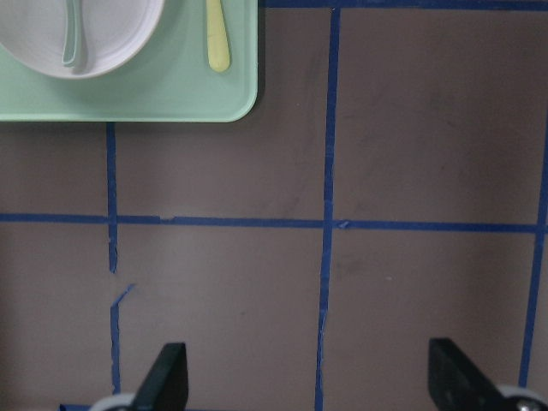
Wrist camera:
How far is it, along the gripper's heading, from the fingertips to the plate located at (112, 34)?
about 27.6 cm

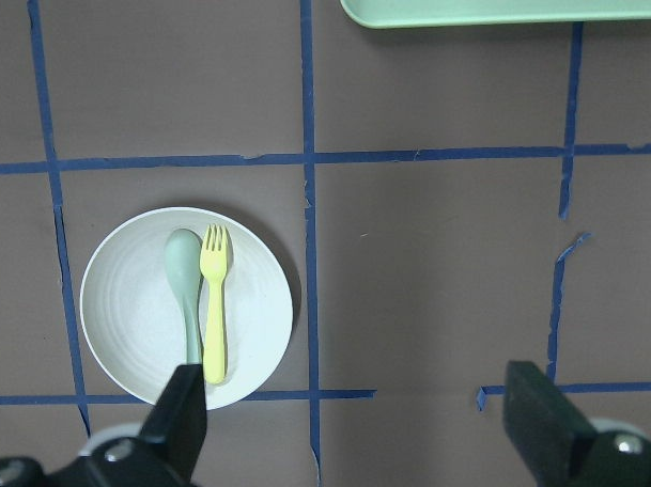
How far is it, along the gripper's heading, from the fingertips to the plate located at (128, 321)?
about 31.4 cm

